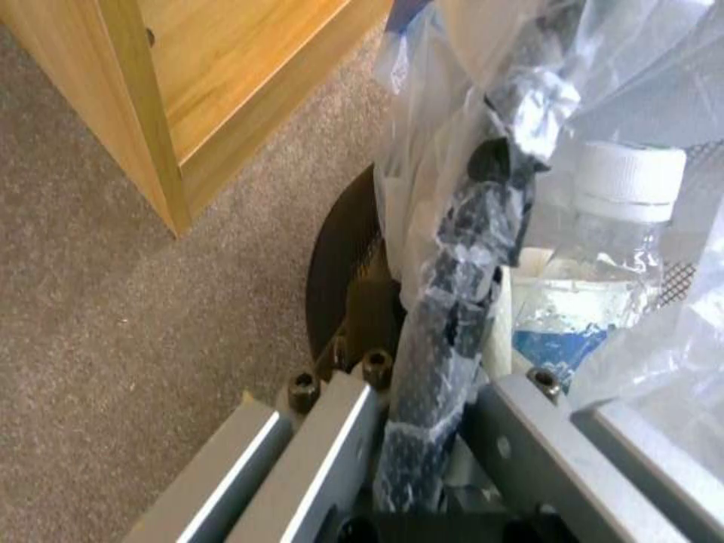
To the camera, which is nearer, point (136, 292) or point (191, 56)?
point (191, 56)

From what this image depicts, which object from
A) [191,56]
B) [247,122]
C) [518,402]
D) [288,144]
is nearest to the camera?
[518,402]

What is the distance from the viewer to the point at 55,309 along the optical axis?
11.79 inches

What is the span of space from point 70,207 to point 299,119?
22.0cm

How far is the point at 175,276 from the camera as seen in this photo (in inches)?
13.13

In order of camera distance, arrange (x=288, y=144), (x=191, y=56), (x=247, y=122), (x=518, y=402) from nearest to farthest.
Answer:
1. (x=518, y=402)
2. (x=191, y=56)
3. (x=247, y=122)
4. (x=288, y=144)

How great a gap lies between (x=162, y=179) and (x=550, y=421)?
0.26 m

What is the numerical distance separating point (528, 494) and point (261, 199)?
342mm

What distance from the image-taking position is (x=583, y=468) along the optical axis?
59mm

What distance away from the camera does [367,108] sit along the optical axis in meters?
0.43

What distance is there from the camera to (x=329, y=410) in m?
0.07

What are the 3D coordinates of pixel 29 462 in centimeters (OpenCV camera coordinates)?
(-25.0, 10.9, 27.6)

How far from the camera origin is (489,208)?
0.07 metres

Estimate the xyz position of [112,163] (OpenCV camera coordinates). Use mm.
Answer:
(-225, -74, 335)

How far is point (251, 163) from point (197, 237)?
0.08 meters

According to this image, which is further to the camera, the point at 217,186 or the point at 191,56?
the point at 217,186

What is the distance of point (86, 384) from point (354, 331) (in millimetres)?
300

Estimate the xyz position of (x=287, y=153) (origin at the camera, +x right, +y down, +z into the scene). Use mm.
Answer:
(-75, -94, 391)

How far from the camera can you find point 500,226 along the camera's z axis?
0.227ft

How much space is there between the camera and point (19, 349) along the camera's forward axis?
0.29 meters

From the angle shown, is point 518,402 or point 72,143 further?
point 72,143

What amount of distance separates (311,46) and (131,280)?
0.725 feet

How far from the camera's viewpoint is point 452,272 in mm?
70
